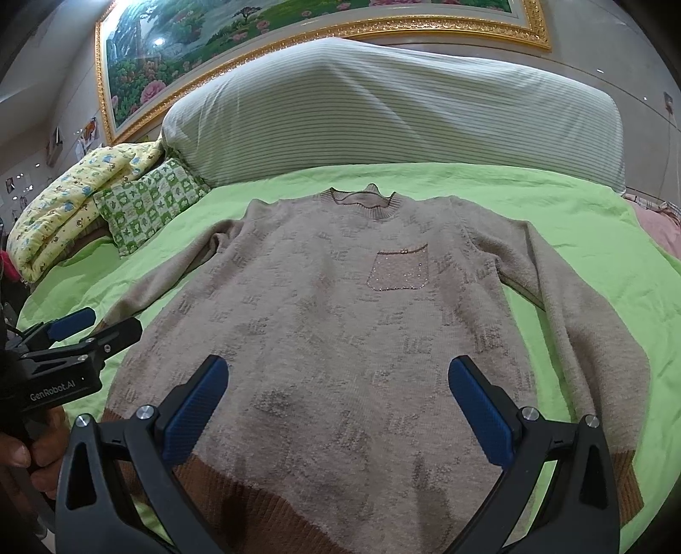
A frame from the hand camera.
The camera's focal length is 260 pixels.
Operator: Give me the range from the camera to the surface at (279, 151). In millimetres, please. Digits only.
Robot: 621
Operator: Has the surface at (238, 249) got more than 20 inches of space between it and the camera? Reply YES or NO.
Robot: NO
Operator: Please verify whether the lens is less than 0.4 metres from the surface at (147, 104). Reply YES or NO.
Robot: NO
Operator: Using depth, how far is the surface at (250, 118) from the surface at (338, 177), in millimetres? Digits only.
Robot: 297
